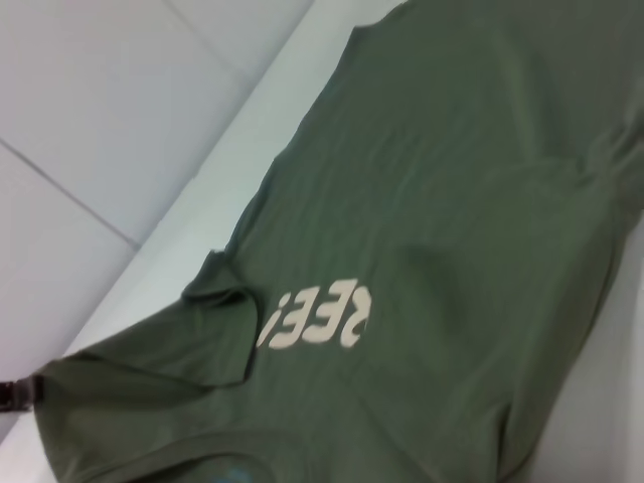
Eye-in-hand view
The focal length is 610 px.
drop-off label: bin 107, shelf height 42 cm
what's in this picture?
A dark green garment with pale lettering is spread out on a white surface, with pale panels or tiles visible at the upper left.
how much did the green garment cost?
Can't tell from a photo.
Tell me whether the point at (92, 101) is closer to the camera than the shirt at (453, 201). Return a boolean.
false
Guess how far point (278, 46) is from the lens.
It's about 121.3 centimeters away.
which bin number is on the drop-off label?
The drop-off label says bin 107.
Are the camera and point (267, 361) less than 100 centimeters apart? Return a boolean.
true
